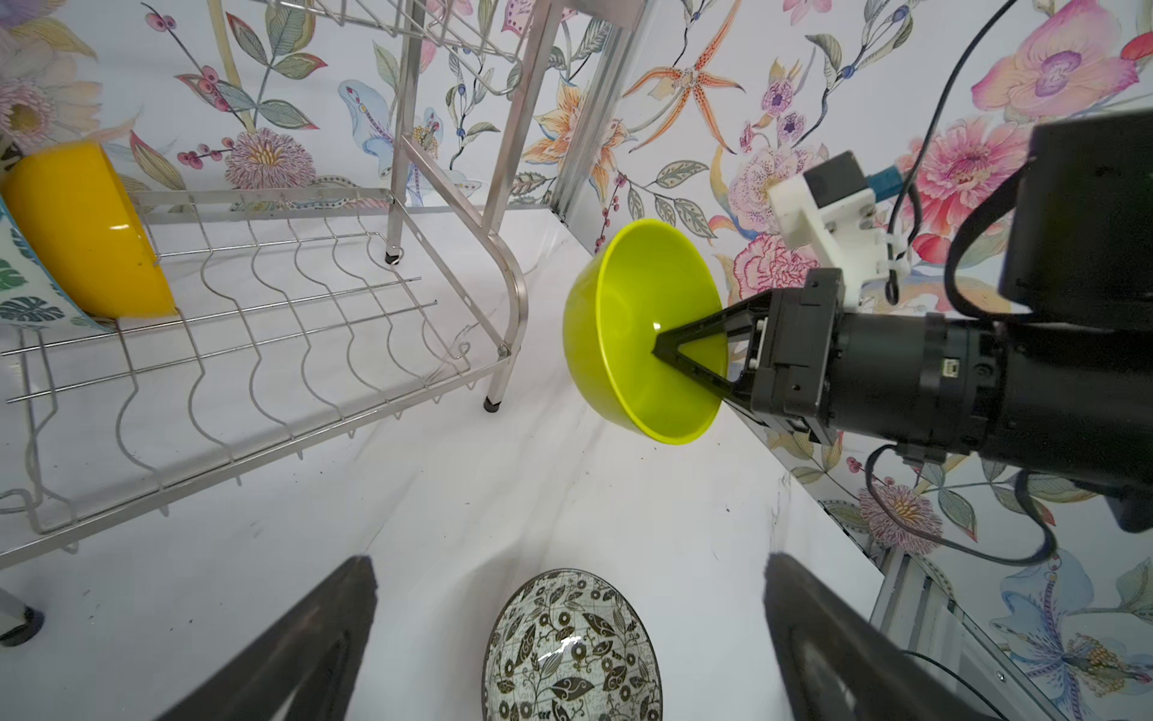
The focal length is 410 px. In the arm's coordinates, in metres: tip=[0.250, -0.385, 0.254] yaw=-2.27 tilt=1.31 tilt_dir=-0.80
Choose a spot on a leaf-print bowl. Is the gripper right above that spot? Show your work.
Leaf-print bowl: pixel (570, 659)
Where the gripper would land: below the image
Gap right in the image ≈ 0.094 m
Gap up in the image ≈ 0.039 m
Image right, in the arm's axes = (cos(yaw), sin(yaw)) = (cos(-2.27), sin(-2.27)) = (-0.644, -0.765)
Image up, in the arm's axes = (-sin(yaw), cos(yaw)) = (0.765, -0.644)
Move = gap right × image right + gap up × image up = 0.094 × (-0.644, -0.765) + 0.039 × (0.765, -0.644) = (-0.031, -0.097) m
New position = tip + move = (0.250, -0.385) + (-0.031, -0.097) = (0.219, -0.482) m
Distance to move = √((-0.031)² + (-0.097)²) = 0.102 m
Lined up (within 0.02 m)? 0.102 ≥ 0.02, so no
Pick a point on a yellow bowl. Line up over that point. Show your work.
Yellow bowl: pixel (646, 289)
Where the gripper would land: below the image
Gap right in the image ≈ 0.065 m
Gap up in the image ≈ 0.182 m
Image right, in the arm's axes = (cos(yaw), sin(yaw)) = (cos(-2.27), sin(-2.27)) = (-0.644, -0.765)
Image up, in the arm's axes = (-sin(yaw), cos(yaw)) = (0.765, -0.644)
Move = gap right × image right + gap up × image up = 0.065 × (-0.644, -0.765) + 0.182 × (0.765, -0.644) = (0.097, -0.167) m
New position = tip + move = (0.250, -0.385) + (0.097, -0.167) = (0.347, -0.552) m
Distance to move = √(0.097² + (-0.167)²) = 0.193 m
Lined up to begin with (within 0.02 m)? 0.193 ≥ 0.02, so no
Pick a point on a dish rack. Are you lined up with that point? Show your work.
Dish rack: pixel (306, 343)
Where the gripper would land: below the image
Gap right in the image ≈ -0.173 m
Gap up in the image ≈ 0.257 m
Image right, in the arm's axes = (cos(yaw), sin(yaw)) = (cos(-2.27), sin(-2.27)) = (-0.644, -0.765)
Image up, in the arm's axes = (-sin(yaw), cos(yaw)) = (0.765, -0.644)
Move = gap right × image right + gap up × image up = -0.173 × (-0.644, -0.765) + 0.257 × (0.765, -0.644) = (0.308, -0.033) m
New position = tip + move = (0.250, -0.385) + (0.308, -0.033) = (0.558, -0.418) m
Distance to move = √(0.308² + (-0.033)²) = 0.310 m
Lined up (within 0.02 m)? 0.310 ≥ 0.02, so no
